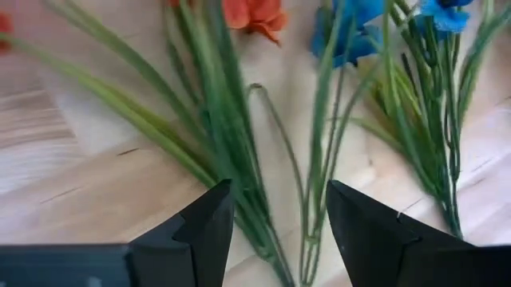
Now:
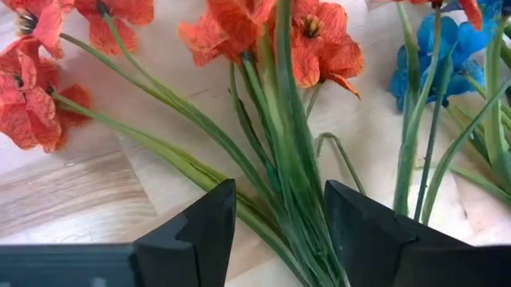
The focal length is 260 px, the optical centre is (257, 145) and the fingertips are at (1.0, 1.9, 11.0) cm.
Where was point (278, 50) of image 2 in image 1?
out of view
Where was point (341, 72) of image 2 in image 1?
[267, 24]
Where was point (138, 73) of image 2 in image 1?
[67, 8]
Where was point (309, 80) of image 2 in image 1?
[237, 22]
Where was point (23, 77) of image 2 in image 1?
out of view
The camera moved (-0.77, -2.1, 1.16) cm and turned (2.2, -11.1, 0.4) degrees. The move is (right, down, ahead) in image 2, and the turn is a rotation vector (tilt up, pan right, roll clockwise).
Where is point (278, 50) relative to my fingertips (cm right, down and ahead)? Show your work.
Same point in image 1: out of view, so can't triangulate
Estimated depth: about 10.1 cm
Right of the camera = (x - centre x) * depth / focal length = (278 - 257) * 10.1 / 260 = 0.8 cm
Down from the camera = (y - centre y) * depth / focal length = (50 - 145) * 10.1 / 260 = -3.7 cm
From the fingertips = (right, down, depth) - fingertips = (0.8, -3.7, 10.1) - (1.0, 1.9, 11.0) = (-0.2, -5.6, -0.9) cm
Between the fingers? no
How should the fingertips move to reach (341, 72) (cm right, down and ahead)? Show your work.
Same point in image 1: (267, 24)
Lens distortion: small
With the camera's turn undone = (267, 24) rotated by (-2.2, 11.1, -0.4) degrees = (317, 33)
Disparity in y = 33 - 72 = -39 px
Pixels from centre = 33 - 145 = -112 px
Depth = (focal length * move down - pixels from centre * move ahead) / disparity = (260 * (-2.1) - (-112) * 1.16) / (-39) = (-546 - (-129.92)) / (-39) = -416.08 / (-39) = 10.7 cm
Right of the camera = (x - centre x) * depth / focal length = (341 - 257) * 10.7 / 260 = 3.5 cm
Down from the camera = (y - centre y) * depth / focal length = (72 - 145) * 10.7 / 260 = -3.0 cm
From the fingertips = (right, down, depth) - fingertips = (3.5, -3.0, 10.7) - (1.0, 1.9, 11.0) = (2.5, -4.9, -0.3) cm
Between the fingers? no
